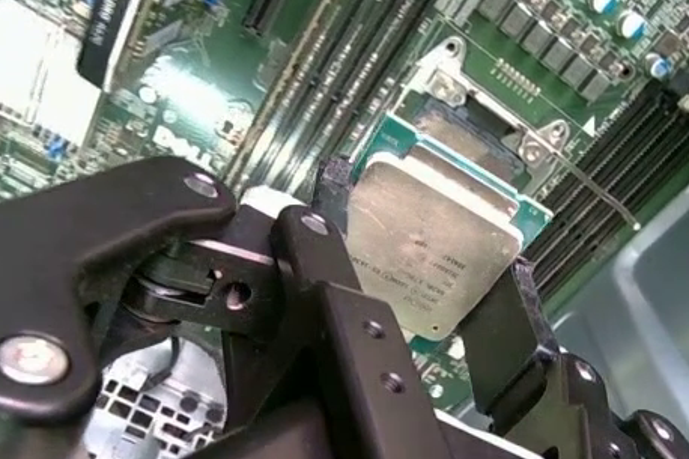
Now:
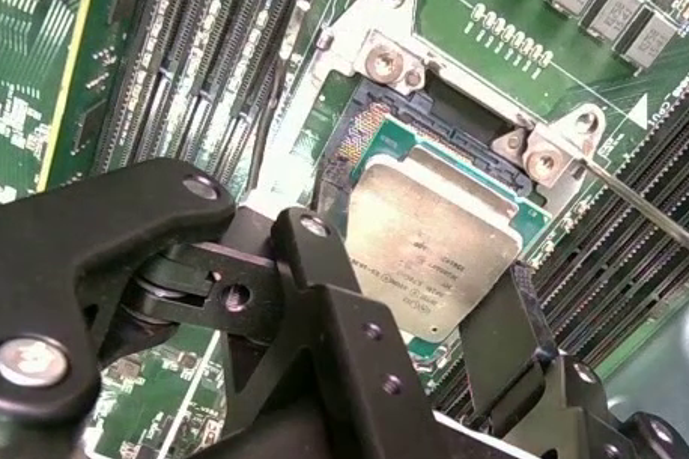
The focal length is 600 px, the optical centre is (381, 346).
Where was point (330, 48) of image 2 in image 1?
[413, 77]
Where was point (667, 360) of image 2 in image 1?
[602, 286]
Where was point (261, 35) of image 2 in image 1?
[372, 67]
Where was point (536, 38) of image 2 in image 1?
[531, 80]
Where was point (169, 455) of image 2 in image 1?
hidden
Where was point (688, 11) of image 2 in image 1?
[618, 71]
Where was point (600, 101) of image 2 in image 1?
[567, 118]
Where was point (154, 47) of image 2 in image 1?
[308, 68]
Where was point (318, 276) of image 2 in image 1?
on the gripper
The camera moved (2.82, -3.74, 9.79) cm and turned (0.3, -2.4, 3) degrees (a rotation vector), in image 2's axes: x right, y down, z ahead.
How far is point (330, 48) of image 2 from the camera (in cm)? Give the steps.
Same point in image 1: (413, 77)
Lens distortion: small
With the camera's turn undone = (413, 77) rotated by (-0.3, 2.4, -3) degrees = (424, 78)
Parallax in x = 424 - 330 = 94 px
Pixels from centre = 424 - 381 = 43 px
Depth = (focal length · move right - pixels from centre · move ahead) / parallax = (600 · 2.82 - 43 · 9.79) / 94 = (1692 - 420.97) / 94 = 1271.03 / 94 = 13.5 cm
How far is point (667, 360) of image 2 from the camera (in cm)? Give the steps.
Same point in image 1: (602, 286)
Lens distortion: small
With the camera's turn undone = (602, 286) rotated by (-0.3, 2.4, -3) degrees = (627, 276)
Parallax in y = 276 - 360 = -84 px
Pixels from centre = 276 - 346 = -70 px
Depth = (focal length · move down - pixels from centre · move ahead) / parallax = (600 · (-3.74) - (-70) · 9.79) / (-84) = (-2244 - (-685.3)) / (-84) = -1558.7 / (-84) = 18.6 cm
